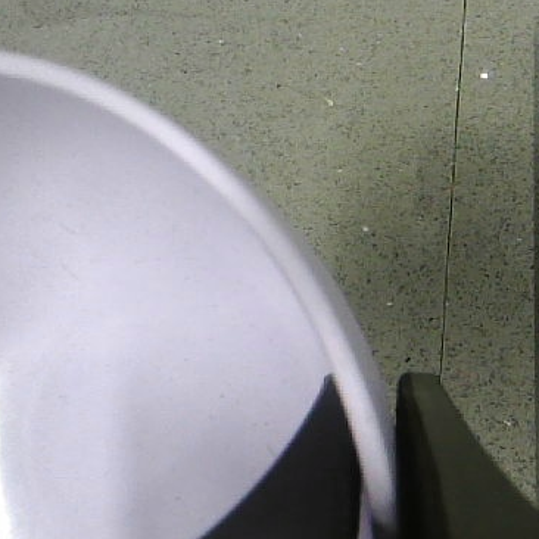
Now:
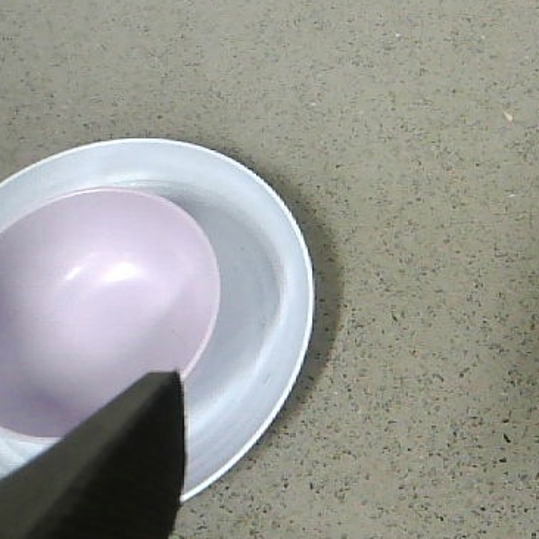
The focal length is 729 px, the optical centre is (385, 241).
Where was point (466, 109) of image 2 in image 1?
[291, 100]
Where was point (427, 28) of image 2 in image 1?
[248, 33]
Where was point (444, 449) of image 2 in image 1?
hidden
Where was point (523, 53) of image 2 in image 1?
[338, 46]
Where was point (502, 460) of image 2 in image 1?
hidden
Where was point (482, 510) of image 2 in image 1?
hidden
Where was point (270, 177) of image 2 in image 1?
hidden
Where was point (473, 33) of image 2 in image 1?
[291, 32]
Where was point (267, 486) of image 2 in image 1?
hidden
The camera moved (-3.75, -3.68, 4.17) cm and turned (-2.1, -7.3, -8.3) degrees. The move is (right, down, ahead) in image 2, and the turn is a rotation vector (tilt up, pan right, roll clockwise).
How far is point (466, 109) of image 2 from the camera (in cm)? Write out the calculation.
Same point in image 1: (291, 100)
Lens distortion: small
Without the rotation = (291, 100) rotated by (2.1, 7.3, 8.3) degrees = (407, 68)
Parallax in x = 407 − 466 = -59 px
Pixels from centre = 407 − 385 = 22 px
Depth = (focal length × move right − pixels from centre × move ahead) ÷ parallax = (729 × (-3.75) − 22 × 4.17) ÷ (-59) = (-2733.75 − 91.74) ÷ (-59) = -2825.49 ÷ (-59) = 47.9 cm
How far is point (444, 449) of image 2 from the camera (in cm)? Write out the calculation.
Same point in image 1: hidden, so can't triangulate
Estimated depth ≈ 37.7 cm
